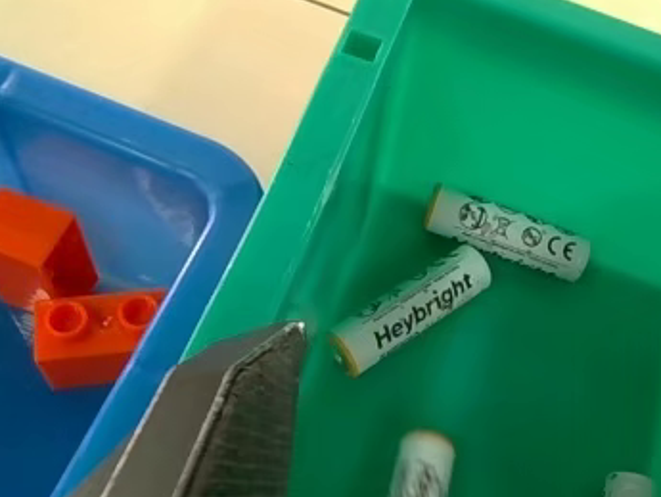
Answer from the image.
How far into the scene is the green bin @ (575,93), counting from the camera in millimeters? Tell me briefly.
About 183 millimeters.
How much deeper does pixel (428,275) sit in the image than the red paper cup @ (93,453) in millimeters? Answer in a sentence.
I can't find the red paper cup in this picture.
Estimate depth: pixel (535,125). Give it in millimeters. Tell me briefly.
199 millimeters.
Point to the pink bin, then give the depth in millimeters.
This image doesn't seem to have a pink bin in it.
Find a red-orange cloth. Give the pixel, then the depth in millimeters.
No red-orange cloth in view, so I can't say.
